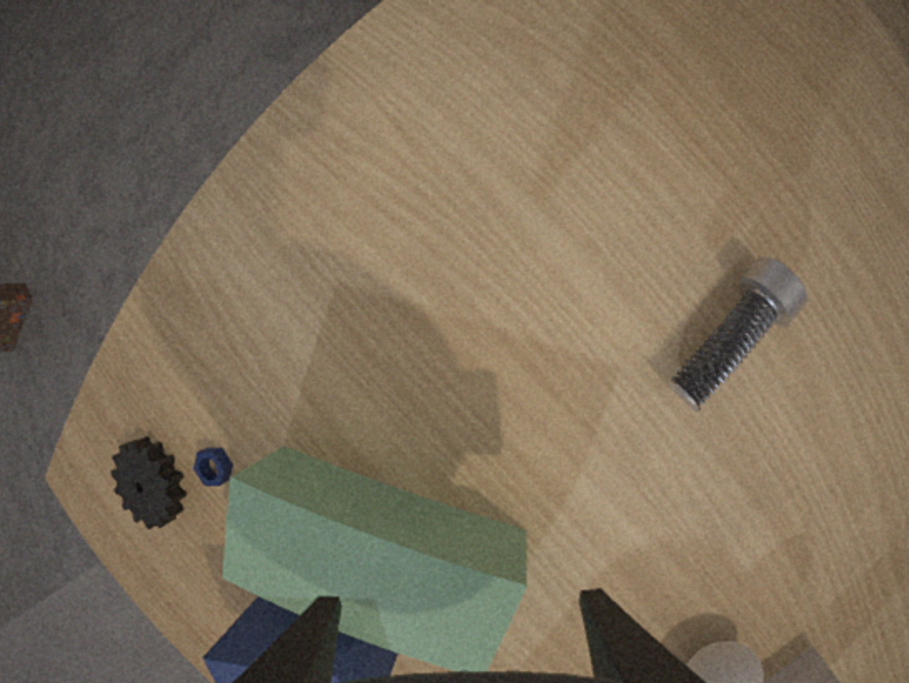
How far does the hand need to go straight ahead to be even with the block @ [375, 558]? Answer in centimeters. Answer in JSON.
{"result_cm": 2.9}
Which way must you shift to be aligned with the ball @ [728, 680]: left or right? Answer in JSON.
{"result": "right"}
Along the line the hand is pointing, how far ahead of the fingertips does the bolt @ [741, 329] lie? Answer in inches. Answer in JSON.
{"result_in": 1.9}
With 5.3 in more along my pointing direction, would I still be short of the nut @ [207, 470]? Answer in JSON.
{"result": false}
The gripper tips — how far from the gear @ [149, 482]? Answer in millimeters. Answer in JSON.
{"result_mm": 167}
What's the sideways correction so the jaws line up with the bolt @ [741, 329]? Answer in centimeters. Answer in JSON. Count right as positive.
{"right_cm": 9.6}
